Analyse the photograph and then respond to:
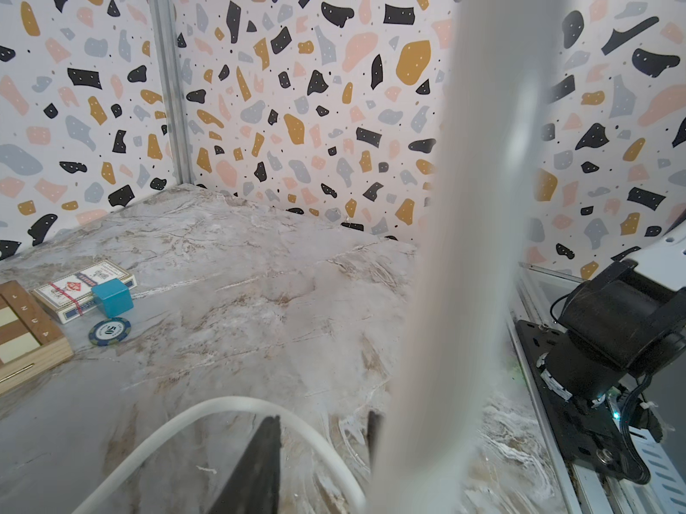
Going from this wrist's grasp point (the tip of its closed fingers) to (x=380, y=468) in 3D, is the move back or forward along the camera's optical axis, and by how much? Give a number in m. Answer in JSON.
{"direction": "back", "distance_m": 0.020}

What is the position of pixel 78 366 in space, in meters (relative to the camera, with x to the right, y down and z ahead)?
(-0.271, 0.105, 0.276)

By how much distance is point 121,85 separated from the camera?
0.51 metres

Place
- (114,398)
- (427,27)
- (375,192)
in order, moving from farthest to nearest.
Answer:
(375,192) → (427,27) → (114,398)

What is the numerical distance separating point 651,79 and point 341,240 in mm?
541

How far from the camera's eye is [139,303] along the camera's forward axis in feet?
1.17

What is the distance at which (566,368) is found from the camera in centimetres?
35.1

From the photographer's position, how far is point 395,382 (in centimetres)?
33.4

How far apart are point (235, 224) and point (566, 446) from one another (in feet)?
1.86

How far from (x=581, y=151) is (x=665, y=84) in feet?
0.40

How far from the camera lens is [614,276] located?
308mm

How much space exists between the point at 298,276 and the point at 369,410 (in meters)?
0.23

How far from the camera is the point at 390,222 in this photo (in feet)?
2.21

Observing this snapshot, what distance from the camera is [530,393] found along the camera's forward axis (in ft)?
1.18

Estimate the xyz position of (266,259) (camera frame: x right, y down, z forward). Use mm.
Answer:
(-132, 5, 484)

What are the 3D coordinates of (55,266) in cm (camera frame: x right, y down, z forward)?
(-40.5, 1.2, 38.1)

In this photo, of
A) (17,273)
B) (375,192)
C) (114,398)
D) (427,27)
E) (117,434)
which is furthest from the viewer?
(375,192)

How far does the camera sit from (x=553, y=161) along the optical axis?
0.56 metres

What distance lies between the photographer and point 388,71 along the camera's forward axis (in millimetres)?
551

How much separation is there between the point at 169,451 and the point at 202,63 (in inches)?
26.34

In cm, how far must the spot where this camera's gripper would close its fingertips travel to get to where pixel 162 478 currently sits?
21.7

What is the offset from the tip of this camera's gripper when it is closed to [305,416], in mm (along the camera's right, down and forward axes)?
(-32, 96, 187)

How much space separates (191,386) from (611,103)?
0.73 meters

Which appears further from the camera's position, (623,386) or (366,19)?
(366,19)

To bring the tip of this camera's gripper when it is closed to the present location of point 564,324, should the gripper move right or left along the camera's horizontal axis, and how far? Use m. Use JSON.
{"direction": "right", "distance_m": 0.256}

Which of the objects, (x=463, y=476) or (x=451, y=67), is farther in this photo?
(x=451, y=67)

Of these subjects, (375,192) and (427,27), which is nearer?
(427,27)
